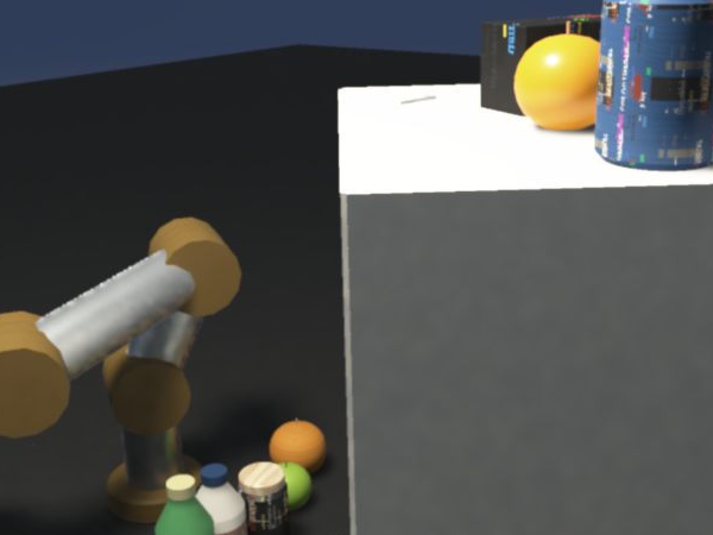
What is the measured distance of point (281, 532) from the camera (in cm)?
113.8

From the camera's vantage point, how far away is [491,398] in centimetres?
61.5

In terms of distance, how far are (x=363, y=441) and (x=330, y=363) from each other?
3.501ft

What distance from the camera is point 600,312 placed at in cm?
59.6

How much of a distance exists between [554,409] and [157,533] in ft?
1.795

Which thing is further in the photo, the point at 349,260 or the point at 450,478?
the point at 450,478

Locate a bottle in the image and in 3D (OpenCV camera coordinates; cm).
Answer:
(224, 508), at (-14.9, 27.0, 105.1)

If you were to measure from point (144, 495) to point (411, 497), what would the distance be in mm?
688

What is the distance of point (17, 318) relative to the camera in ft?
3.342

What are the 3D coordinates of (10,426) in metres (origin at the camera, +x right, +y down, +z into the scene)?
(-0.355, 0.163, 0.961)

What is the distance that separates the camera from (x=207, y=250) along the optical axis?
114.9cm

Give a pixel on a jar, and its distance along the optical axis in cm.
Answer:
(664, 73), 57.7 cm

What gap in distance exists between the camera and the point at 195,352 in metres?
1.746

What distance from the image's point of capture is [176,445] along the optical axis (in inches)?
49.15

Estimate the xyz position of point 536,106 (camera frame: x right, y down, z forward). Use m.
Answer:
(0.137, -0.122, 0.712)

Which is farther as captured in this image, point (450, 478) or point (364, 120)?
point (364, 120)

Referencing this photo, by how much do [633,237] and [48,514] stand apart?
3.153ft

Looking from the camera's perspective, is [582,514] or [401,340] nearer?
[401,340]

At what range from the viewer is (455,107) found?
0.851 m
